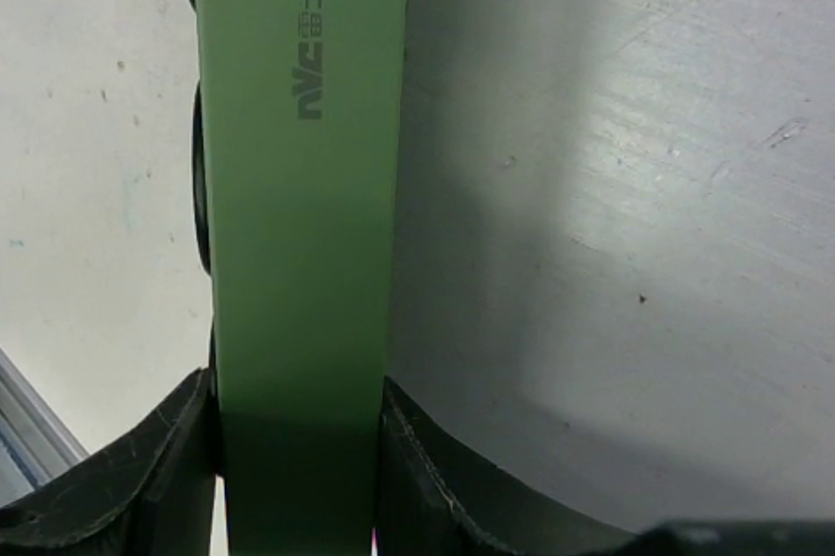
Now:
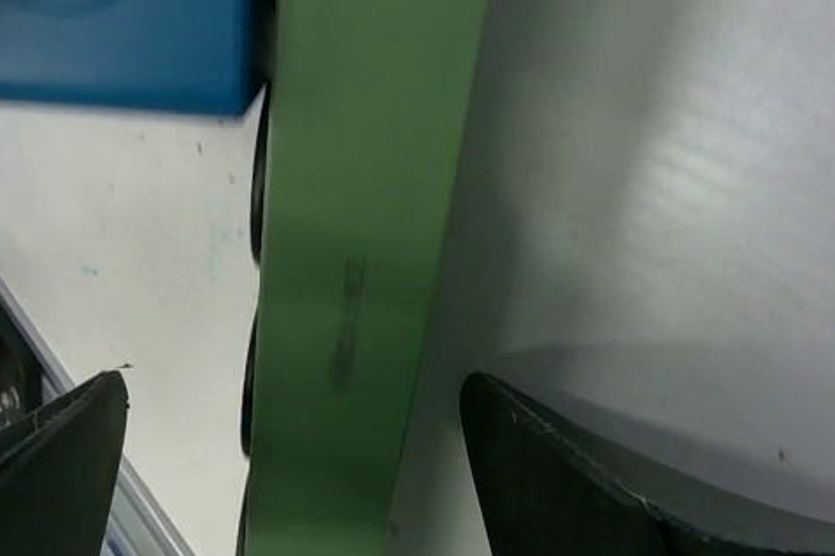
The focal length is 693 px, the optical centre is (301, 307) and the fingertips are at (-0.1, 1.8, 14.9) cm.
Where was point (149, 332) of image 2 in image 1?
[83, 299]
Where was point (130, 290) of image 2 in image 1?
[57, 256]
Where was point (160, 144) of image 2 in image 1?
[67, 98]
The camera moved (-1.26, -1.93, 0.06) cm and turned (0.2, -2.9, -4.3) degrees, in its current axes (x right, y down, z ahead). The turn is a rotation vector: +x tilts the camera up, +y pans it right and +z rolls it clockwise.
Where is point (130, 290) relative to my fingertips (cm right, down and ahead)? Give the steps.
In image 1: (57, 256)
Lens distortion: small
With the camera's turn undone = (57, 256) rotated by (-0.2, 2.9, 4.3) degrees = (100, 243)
Disparity in y = 243 - 290 = -47 px
Pixels from centre = 243 - 307 = -64 px
Depth = (focal length * move down - pixels from centre * move ahead) / disparity = (693 * (-1.93) - (-64) * 0.06) / (-47) = (-1337.49 - (-3.84)) / (-47) = -1333.65 / (-47) = 28.4 cm
Right of the camera = (x - centre x) * depth / focal length = (130 - 301) * 28.4 / 693 = -7.0 cm
Down from the camera = (y - centre y) * depth / focal length = (290 - 307) * 28.4 / 693 = -0.7 cm
From the fingertips = (right, down, depth) - fingertips = (-7.0, -0.7, 28.4) - (-0.1, 1.8, 14.9) = (-6.9, -2.5, 13.5) cm
Between the fingers? no
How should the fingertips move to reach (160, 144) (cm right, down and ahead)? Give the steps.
In image 1: (67, 98)
Lens distortion: small
With the camera's turn undone = (67, 98) rotated by (-0.2, 2.9, 4.3) degrees = (122, 88)
Disparity in y = 88 - 144 = -56 px
Pixels from centre = 88 - 307 = -219 px
Depth = (focal length * move down - pixels from centre * move ahead) / disparity = (693 * (-1.93) - (-219) * 0.06) / (-56) = (-1337.49 - (-13.14)) / (-56) = -1324.35 / (-56) = 23.6 cm
Right of the camera = (x - centre x) * depth / focal length = (160 - 301) * 23.6 / 693 = -4.8 cm
Down from the camera = (y - centre y) * depth / focal length = (144 - 307) * 23.6 / 693 = -5.6 cm
From the fingertips = (right, down, depth) - fingertips = (-4.8, -5.6, 23.6) - (-0.1, 1.8, 14.9) = (-4.7, -7.4, 8.7) cm
Between the fingers? no
